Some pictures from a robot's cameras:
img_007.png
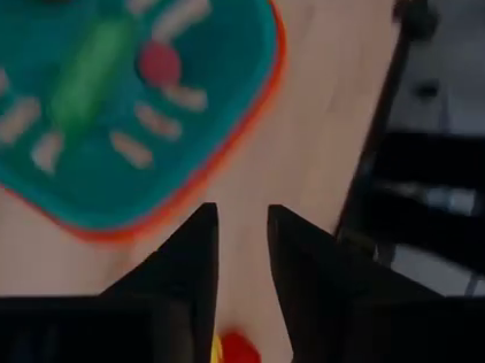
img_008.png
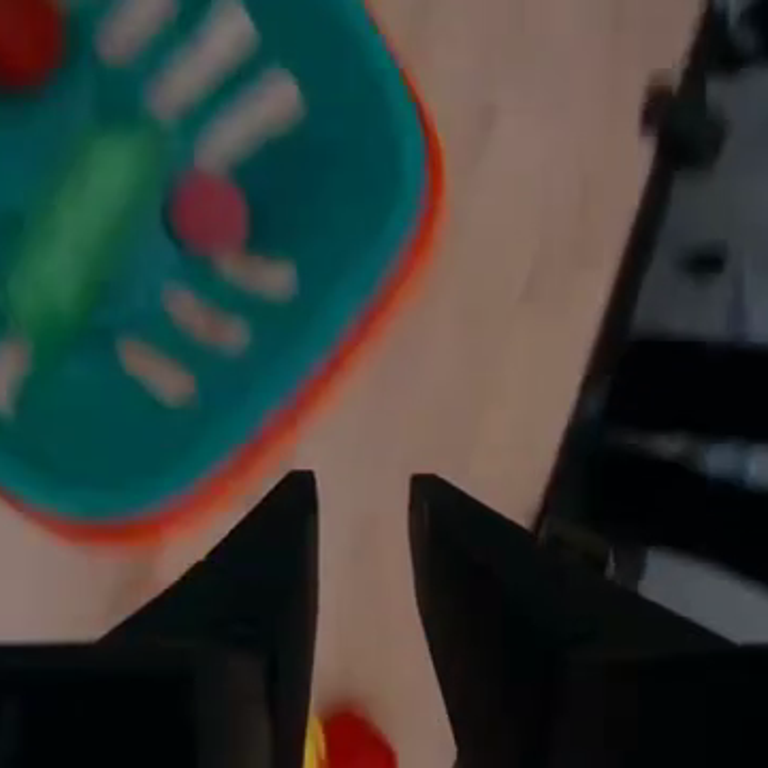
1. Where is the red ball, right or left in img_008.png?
Left
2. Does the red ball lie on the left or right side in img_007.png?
Left
